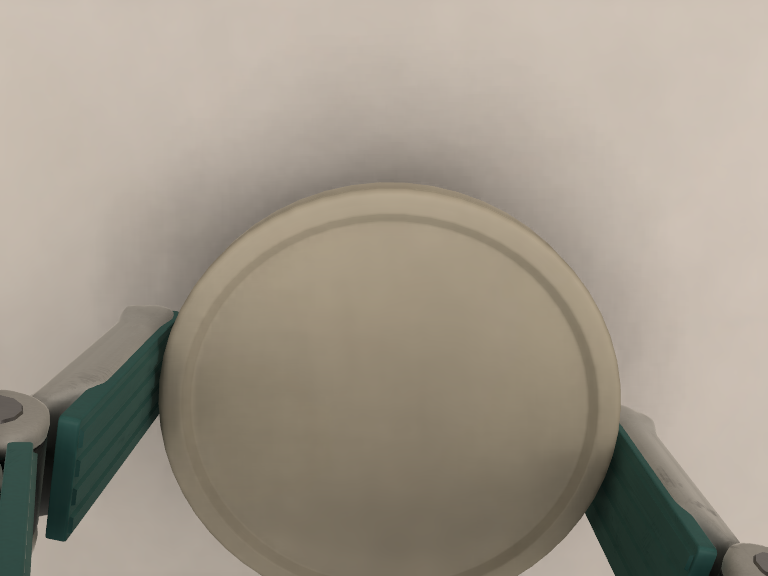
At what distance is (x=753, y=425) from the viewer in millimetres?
223

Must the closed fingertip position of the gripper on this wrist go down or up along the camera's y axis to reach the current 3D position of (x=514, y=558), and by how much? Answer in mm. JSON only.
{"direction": "down", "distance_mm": 30}

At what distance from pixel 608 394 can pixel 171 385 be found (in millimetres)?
93

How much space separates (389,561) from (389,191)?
0.087 meters

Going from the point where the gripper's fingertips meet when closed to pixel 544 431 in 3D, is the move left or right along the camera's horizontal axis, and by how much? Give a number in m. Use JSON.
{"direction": "right", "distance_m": 0.035}

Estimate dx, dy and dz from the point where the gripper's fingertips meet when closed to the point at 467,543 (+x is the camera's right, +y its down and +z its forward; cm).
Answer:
(1.9, 2.7, 0.0)

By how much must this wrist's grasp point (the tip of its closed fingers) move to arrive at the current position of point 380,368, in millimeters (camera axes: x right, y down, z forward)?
(-1, -14, -12)

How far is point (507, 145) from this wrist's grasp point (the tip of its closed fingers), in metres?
0.084

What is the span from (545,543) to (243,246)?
95 millimetres

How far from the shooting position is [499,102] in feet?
0.646

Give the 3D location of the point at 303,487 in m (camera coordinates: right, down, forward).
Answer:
(-0.018, 0.045, 0.166)

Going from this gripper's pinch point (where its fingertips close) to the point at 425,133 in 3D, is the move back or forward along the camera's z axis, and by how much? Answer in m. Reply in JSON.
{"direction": "forward", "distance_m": 0.030}

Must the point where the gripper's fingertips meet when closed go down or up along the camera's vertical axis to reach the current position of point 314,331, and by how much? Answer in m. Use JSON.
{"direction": "up", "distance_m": 0.022}

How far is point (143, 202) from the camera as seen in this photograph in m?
0.205

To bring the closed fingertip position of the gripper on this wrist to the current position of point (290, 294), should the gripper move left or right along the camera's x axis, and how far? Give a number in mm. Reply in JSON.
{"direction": "left", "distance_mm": 19}

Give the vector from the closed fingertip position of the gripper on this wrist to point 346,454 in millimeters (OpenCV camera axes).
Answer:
(-8, 5, -6)

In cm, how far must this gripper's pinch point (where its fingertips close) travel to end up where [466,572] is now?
4.0

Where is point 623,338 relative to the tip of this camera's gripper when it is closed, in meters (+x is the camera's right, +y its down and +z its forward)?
(0.070, -0.017, 0.046)

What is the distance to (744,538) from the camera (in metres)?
0.234

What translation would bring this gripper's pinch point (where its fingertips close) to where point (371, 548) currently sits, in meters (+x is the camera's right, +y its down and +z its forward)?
(-0.003, 0.029, 0.000)
